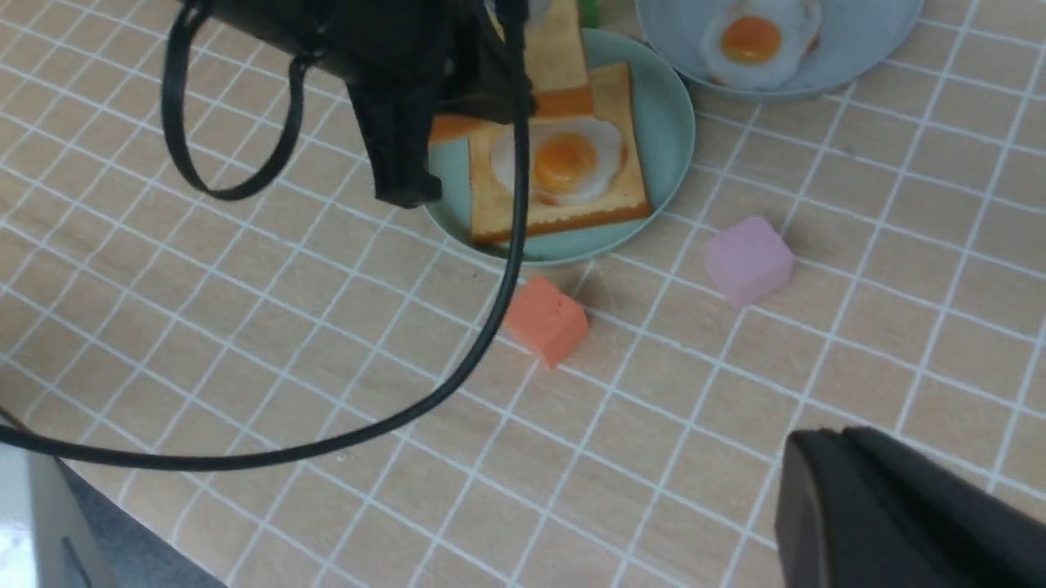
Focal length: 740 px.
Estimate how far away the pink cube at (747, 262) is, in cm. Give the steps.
Physical span ≈ 4.4 cm
Endpoints: (715, 284), (781, 239)
Span in pixels = √((781 - 715)² + (284 - 239)²) = 80 px
Depth = focal length · physical span / span in pixels = 740 · 4.4 / 80 = 40.7 cm
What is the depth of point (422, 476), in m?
0.424
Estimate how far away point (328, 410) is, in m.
0.453
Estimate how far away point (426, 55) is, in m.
0.301
